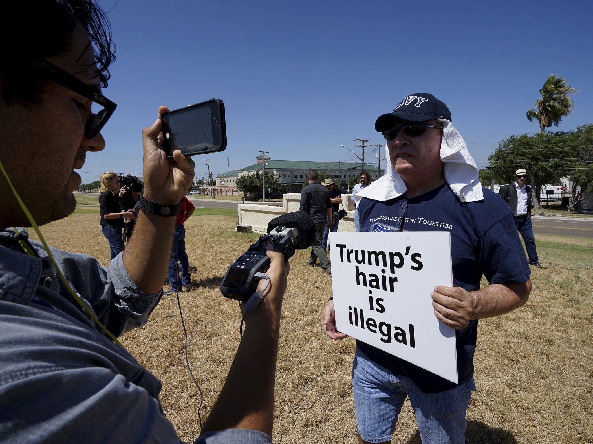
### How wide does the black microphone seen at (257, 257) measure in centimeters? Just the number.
6.5

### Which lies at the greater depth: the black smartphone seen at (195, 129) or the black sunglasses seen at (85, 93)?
black smartphone

